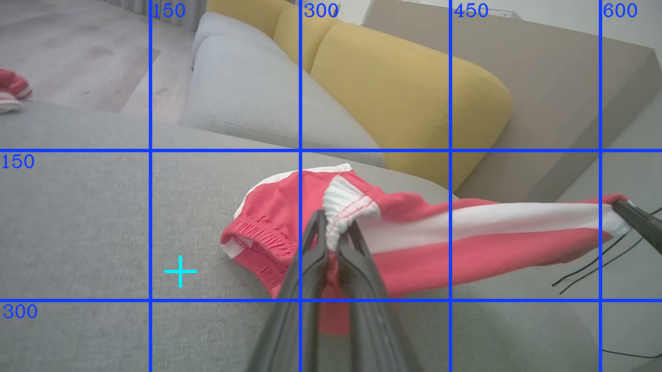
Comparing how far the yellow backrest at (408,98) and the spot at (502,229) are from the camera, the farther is the yellow backrest at (408,98).
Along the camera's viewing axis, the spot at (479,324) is 29.4 centimeters out.
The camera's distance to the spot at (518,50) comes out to 83.5 centimeters.
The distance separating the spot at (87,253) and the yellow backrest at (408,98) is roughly 86.8 centimeters.
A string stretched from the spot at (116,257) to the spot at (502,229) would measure 26.7 centimeters.
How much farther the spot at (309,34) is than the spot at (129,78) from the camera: 37.1 centimeters.
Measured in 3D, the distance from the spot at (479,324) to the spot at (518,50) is 96.6 centimeters.
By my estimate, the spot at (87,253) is 17.3 centimeters from the camera.
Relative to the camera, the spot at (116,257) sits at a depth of 18.0 centimeters.
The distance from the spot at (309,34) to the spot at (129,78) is 107.7 centimeters.
